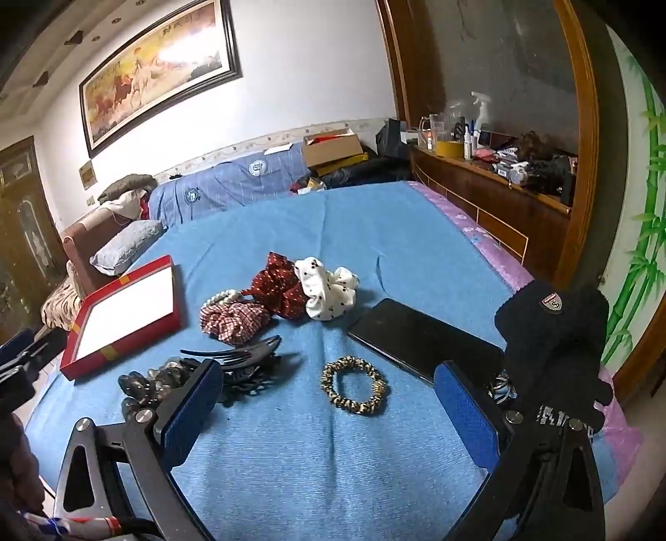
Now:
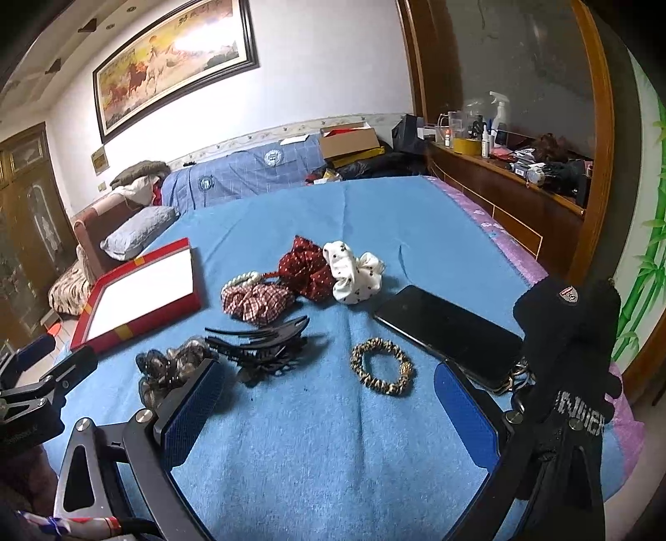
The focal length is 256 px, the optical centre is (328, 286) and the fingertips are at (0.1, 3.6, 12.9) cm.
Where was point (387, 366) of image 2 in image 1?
[360, 385]
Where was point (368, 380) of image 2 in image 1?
[338, 401]
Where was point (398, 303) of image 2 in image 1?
[373, 318]
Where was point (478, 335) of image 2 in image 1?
[455, 348]
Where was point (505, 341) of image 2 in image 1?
[484, 354]
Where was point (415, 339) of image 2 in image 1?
[389, 356]
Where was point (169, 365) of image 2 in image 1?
[148, 387]
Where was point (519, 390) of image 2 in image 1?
[499, 405]
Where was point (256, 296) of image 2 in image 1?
[231, 315]
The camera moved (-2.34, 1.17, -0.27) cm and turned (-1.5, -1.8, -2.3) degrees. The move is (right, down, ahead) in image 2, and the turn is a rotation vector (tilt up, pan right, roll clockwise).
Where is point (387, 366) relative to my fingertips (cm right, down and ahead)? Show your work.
In image 1: (360, 385)
Lens distortion: too large to triangulate
Estimated depth: about 23.5 cm
Right of the camera: about 5.8 cm
Down from the camera: about 7.8 cm
From the fingertips = (right, down, depth) - fingertips = (5.8, 7.8, 23.5) - (0.1, 3.6, 12.9) = (5.7, 4.2, 10.6) cm
Between the fingers? no
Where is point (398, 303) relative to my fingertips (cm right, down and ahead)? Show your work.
In image 1: (373, 318)
Lens distortion: too large to triangulate
Estimated depth: about 29.4 cm
Right of the camera: about 8.4 cm
Down from the camera: about 1.9 cm
From the fingertips = (right, down, depth) - fingertips = (8.4, 1.9, 29.4) - (0.1, 3.6, 12.9) = (8.3, -1.7, 16.5) cm
Between the fingers? no
